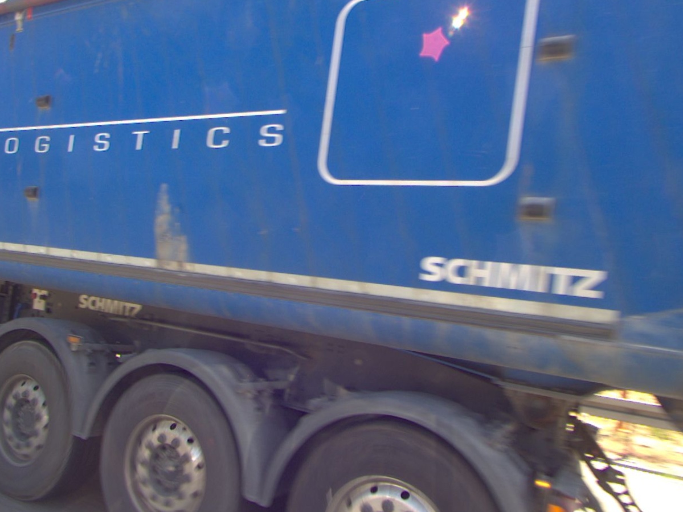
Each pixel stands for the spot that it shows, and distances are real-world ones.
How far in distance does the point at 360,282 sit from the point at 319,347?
2.71 feet

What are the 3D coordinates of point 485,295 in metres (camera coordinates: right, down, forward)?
(0.55, 0.15, 2.23)

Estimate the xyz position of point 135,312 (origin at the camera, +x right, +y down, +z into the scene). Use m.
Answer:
(-1.45, 0.38, 3.83)

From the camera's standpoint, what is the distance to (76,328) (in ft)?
12.9

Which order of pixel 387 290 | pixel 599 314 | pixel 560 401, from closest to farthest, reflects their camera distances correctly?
pixel 599 314
pixel 387 290
pixel 560 401

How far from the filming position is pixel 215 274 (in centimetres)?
289

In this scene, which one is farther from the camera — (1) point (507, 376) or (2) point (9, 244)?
(2) point (9, 244)

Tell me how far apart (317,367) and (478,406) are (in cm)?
93

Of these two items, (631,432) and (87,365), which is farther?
(87,365)

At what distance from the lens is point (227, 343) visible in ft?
11.1

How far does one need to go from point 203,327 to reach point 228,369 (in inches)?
15.2

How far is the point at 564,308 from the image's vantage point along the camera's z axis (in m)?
2.09

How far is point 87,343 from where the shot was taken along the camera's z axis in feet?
13.0

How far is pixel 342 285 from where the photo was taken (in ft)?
8.25

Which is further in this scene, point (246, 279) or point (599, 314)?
point (246, 279)

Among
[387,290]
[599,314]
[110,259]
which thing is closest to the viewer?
[599,314]

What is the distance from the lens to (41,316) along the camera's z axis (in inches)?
174

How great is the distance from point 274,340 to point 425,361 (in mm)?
949

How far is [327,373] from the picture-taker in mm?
3177

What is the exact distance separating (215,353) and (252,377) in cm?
30

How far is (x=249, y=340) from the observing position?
3.36 m

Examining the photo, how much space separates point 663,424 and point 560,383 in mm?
424

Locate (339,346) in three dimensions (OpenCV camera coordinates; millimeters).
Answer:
(-15, 481, 3071)
